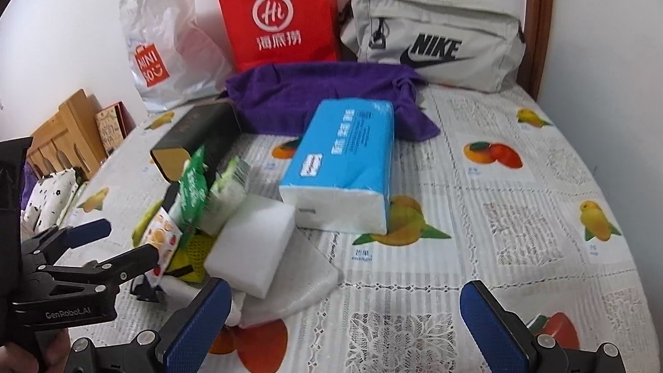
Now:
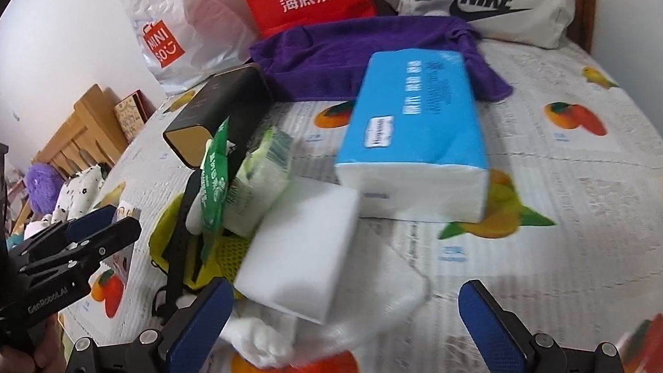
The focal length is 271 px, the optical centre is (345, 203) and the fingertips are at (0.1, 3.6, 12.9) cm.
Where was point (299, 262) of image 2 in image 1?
[250, 256]
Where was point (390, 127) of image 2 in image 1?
[319, 162]
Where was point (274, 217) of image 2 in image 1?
[234, 222]
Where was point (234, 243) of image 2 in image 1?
[200, 240]
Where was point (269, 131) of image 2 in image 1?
[234, 159]
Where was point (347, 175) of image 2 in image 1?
[287, 195]
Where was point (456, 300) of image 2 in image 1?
[362, 288]
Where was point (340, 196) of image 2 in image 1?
[282, 209]
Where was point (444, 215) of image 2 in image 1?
[358, 228]
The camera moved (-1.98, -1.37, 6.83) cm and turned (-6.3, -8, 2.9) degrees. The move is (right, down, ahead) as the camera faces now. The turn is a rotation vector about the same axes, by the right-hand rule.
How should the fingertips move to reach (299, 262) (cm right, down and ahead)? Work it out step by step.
Match in image 1: (250, 256)
Lens distortion: too large to triangulate
Depth ~ 13.9 cm
Right of the camera = (x - centre x) * depth / focal length = (299 - 345) * 13.9 / 271 = -2.4 cm
Down from the camera = (y - centre y) * depth / focal length = (262 - 203) * 13.9 / 271 = 3.0 cm
Offset = (right, down, depth) - fingertips = (-2.4, 3.0, 13.9) - (0.1, 3.6, 12.9) = (-2.5, -0.6, 1.0) cm
Is that point where the fingertips would close? maybe
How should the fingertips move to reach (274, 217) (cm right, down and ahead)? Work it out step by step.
Match in image 1: (234, 222)
Lens distortion: too large to triangulate
Depth ~ 15.4 cm
Right of the camera ~ -4.2 cm
Down from the camera ~ 0.9 cm
Offset = (right, down, depth) - fingertips = (-4.2, 0.9, 15.4) - (0.1, 3.6, 12.9) = (-4.3, -2.7, 2.5) cm
Is that point where the fingertips would close? no
